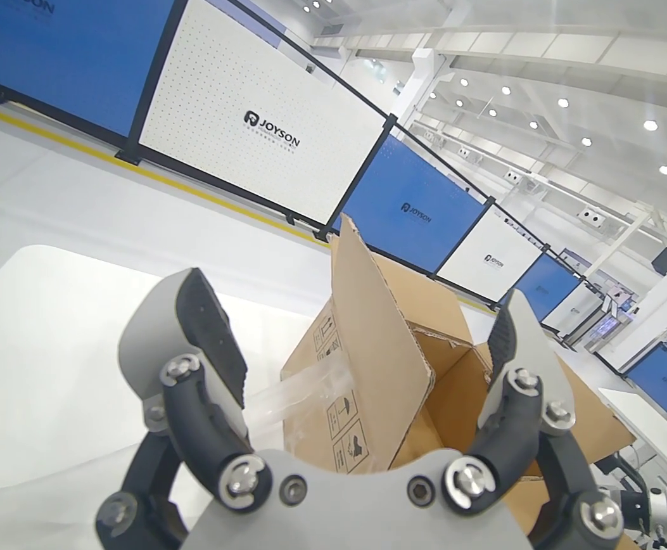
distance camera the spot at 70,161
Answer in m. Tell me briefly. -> The estimated depth of the spot at 70,161 from the camera is 1.68 m.
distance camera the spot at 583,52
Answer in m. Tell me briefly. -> The estimated depth of the spot at 583,52 from the camera is 6.03 m.
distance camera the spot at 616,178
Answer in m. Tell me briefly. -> The estimated depth of the spot at 616,178 from the camera is 7.23 m.
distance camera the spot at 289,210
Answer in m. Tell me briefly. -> The estimated depth of the spot at 289,210 from the camera is 2.51 m.
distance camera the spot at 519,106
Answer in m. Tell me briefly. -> The estimated depth of the spot at 519,106 from the camera is 8.15 m.
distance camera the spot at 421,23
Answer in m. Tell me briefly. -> The estimated depth of the spot at 421,23 from the camera is 8.34 m.
